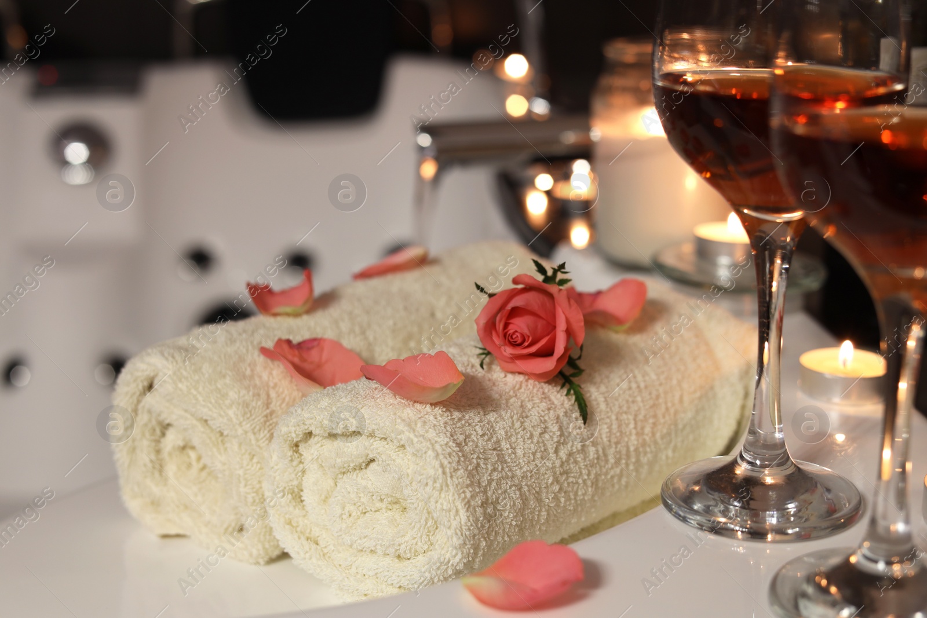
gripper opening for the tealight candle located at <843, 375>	0.04 m.
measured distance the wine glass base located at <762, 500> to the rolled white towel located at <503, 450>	0.09 m.
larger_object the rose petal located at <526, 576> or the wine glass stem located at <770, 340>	The wine glass stem.
